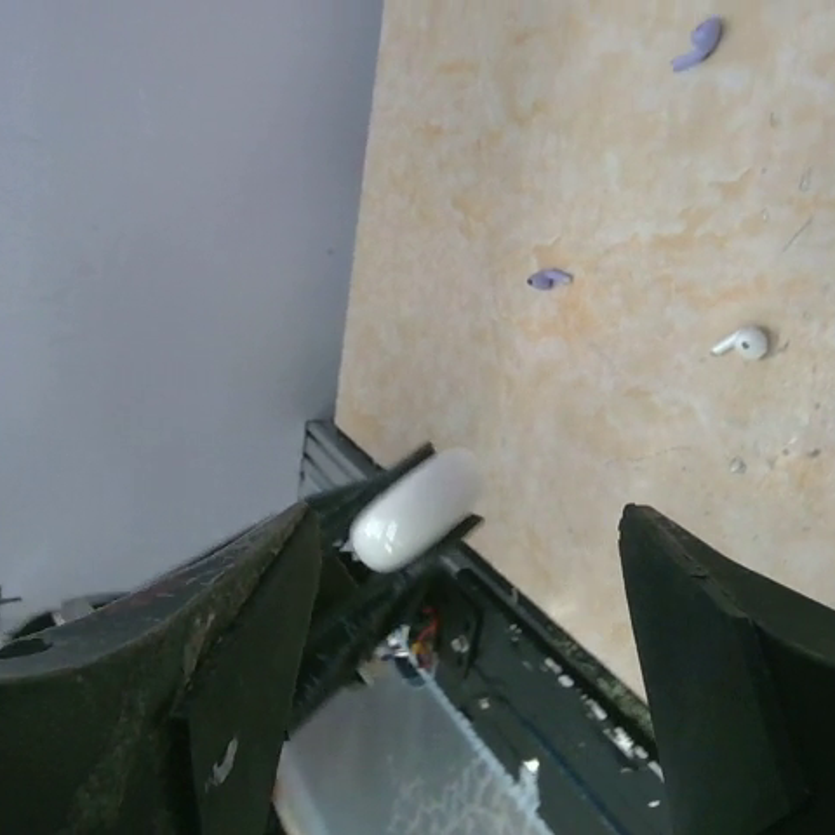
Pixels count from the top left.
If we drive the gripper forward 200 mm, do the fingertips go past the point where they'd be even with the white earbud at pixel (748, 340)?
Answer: Yes.
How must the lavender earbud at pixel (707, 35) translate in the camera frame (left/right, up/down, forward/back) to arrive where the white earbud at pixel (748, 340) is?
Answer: Right by 15 mm, down by 165 mm and back by 17 mm.
